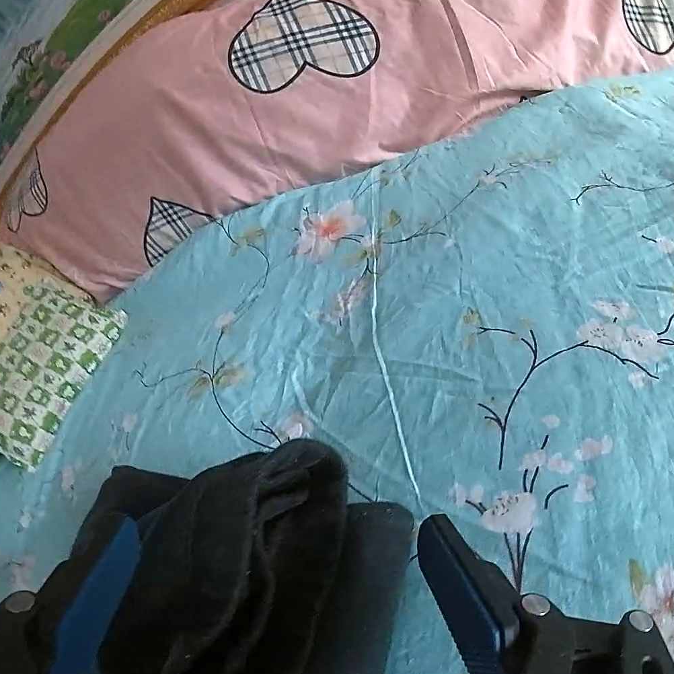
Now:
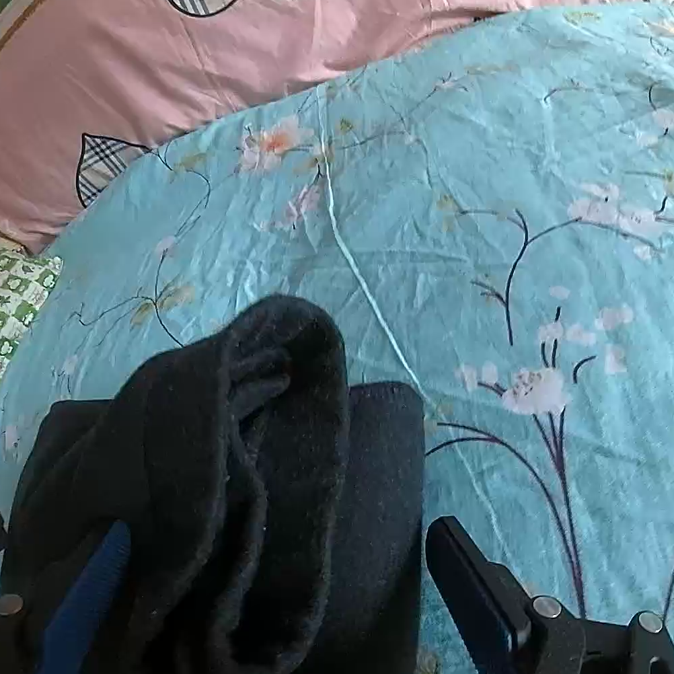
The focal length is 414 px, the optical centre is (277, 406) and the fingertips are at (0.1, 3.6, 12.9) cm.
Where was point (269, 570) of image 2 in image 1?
[272, 635]
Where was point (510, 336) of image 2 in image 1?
[500, 461]
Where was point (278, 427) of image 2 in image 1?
[291, 533]
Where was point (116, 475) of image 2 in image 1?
[169, 554]
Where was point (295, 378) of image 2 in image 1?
[311, 495]
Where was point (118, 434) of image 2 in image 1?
[173, 529]
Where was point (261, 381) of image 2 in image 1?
[285, 494]
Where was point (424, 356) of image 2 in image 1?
[427, 472]
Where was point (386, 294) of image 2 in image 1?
[407, 407]
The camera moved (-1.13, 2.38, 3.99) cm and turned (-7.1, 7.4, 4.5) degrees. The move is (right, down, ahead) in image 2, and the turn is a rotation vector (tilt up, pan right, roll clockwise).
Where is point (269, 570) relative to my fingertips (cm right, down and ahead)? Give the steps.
Match in image 1: (272, 635)
Lens distortion: too large to triangulate
Estimated depth ≈ 10.1 cm
Right of the camera ≈ -0.2 cm
Down from the camera ≈ 4.3 cm
From the fingertips = (right, down, depth) − fingertips = (-0.2, 4.3, 10.1) − (0.1, 3.6, 12.9) = (-0.3, 0.7, -2.8) cm
Is that point where the fingertips would close? maybe
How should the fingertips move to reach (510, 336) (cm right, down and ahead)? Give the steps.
Match in image 1: (500, 461)
Lens distortion: large, but it has little effect on this depth
Without the rotation = (500, 461) rotated by (7.1, -7.4, -4.5) degrees = (435, 393)
Parallax in x = 435 − 510 = -75 px
Pixels from centre = 435 − 277 = 158 px
Depth = (focal length × move right − pixels from centre × move ahead) / parallax = (414 × (-1.13) − 158 × 3.99) / (-75) = (-467.82 − 630.42) / (-75) = -1098.24 / (-75) = 14.6 cm
Right of the camera ≈ 9.3 cm
Down from the camera ≈ -2.8 cm
From the fingertips = (right, down, depth) − fingertips = (9.3, -2.8, 14.6) − (0.1, 3.6, 12.9) = (9.2, -6.4, 1.7) cm
Is that point where the fingertips would close? no
